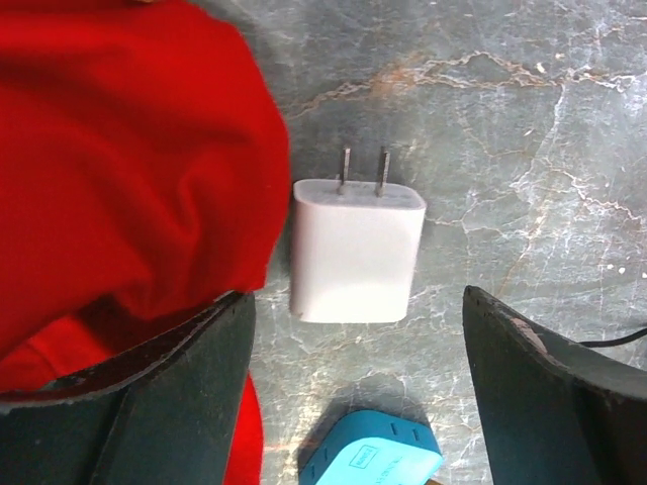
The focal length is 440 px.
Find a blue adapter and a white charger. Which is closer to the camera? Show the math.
Blue adapter: pixel (378, 450), depth: about 19.6 cm
White charger: pixel (360, 217), depth: about 13.3 cm
Comparison: 13.3 < 19.6
Answer: white charger
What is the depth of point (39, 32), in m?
0.087
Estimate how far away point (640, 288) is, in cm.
20.1
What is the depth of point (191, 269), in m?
0.108
